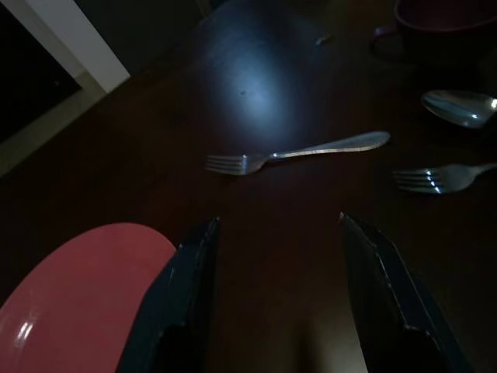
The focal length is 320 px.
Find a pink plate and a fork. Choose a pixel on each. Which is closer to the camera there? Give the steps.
Pink plate: at (66, 320), depth ~ 27.9 cm
Fork: at (237, 165), depth ~ 31.1 cm
Compare the depths: 27.9 < 31.1
Closer to the camera: pink plate
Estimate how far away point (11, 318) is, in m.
0.291
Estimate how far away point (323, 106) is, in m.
0.318
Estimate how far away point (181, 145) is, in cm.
36.4
